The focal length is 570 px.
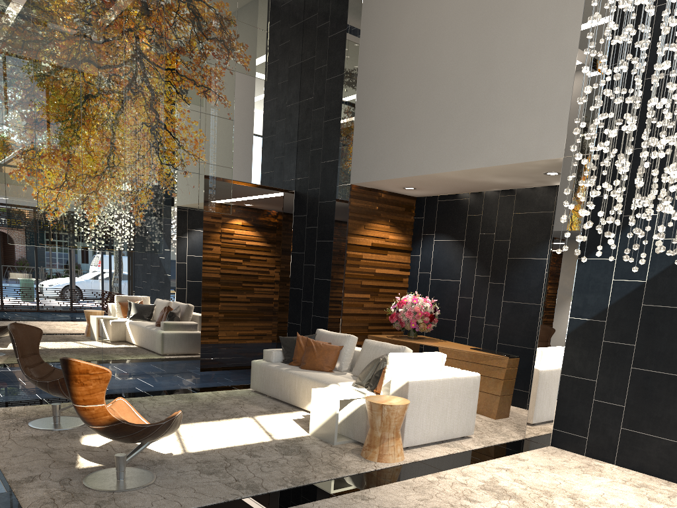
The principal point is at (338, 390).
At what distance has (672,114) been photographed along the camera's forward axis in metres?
3.29

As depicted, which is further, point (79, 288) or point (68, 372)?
point (79, 288)

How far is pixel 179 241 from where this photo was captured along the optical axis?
26.1 ft

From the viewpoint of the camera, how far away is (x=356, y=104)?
769 centimetres

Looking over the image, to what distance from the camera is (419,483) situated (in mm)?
4437

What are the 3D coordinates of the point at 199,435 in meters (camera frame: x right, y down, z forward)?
(-1.29, 0.41, 5.29)

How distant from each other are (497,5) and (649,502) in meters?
5.13

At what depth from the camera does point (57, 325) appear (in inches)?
283

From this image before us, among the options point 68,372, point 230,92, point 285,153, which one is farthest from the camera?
point 285,153

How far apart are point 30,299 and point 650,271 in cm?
675

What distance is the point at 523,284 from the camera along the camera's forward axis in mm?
7341

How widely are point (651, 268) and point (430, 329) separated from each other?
344cm

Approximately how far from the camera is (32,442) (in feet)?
15.6

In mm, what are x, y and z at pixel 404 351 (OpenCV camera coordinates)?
(711, -422, 6096)

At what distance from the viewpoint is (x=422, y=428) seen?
533 cm

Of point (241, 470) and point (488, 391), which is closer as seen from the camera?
point (241, 470)

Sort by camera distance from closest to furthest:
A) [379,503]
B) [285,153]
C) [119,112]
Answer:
[379,503], [119,112], [285,153]

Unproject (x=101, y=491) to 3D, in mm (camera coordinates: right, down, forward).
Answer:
(-1600, 680, 3849)

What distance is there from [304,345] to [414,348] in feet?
7.82

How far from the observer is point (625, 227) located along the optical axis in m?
5.05

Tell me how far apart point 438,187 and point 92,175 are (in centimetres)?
430

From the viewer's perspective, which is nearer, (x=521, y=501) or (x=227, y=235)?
(x=521, y=501)

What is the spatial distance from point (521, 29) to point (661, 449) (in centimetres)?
431
